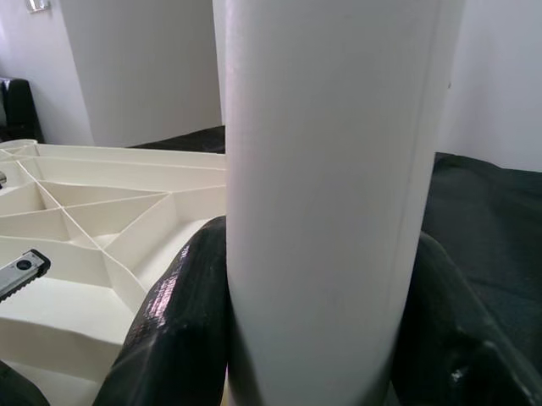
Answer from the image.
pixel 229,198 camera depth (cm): 6
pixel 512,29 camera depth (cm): 43
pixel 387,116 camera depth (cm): 5
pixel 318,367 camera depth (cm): 6
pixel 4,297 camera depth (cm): 15
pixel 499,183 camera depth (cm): 42
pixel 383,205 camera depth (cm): 5
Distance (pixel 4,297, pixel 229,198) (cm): 15
